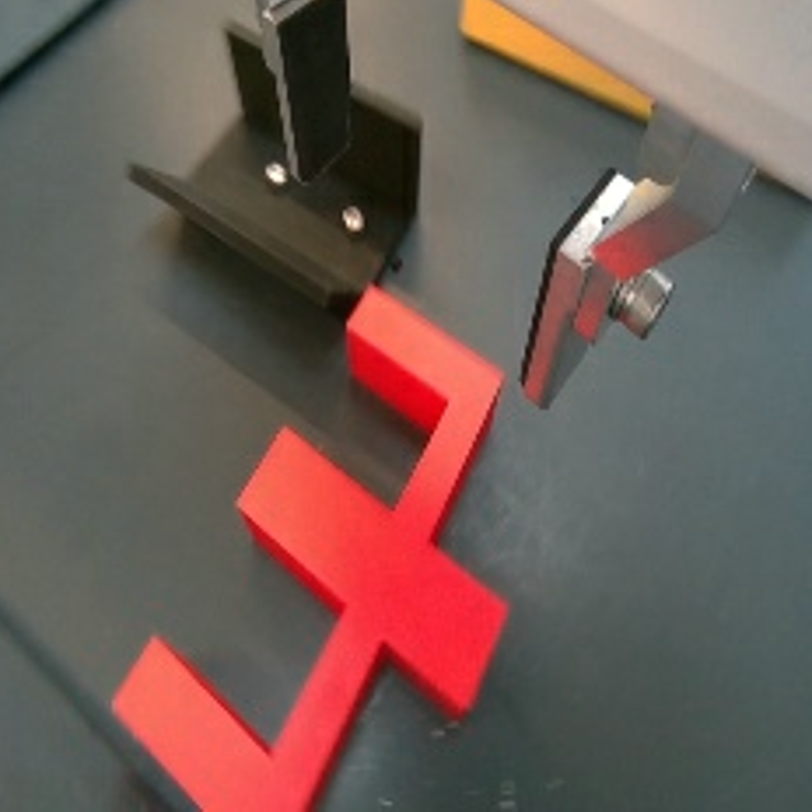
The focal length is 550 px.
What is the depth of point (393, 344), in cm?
23.5
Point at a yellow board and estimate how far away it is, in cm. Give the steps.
Position in the image: (484, 22)
Edges: (464, 9), (640, 117)
Size in the image = √((640 − 464)² + (117 − 9)²) = 206 px
Physical size ≈ 12.2 cm
Distance from the camera = focal length × physical size ÷ size in the image = 550 × 12.2 ÷ 206 = 32.6 cm
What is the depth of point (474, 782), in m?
0.196
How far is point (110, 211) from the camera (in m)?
0.306
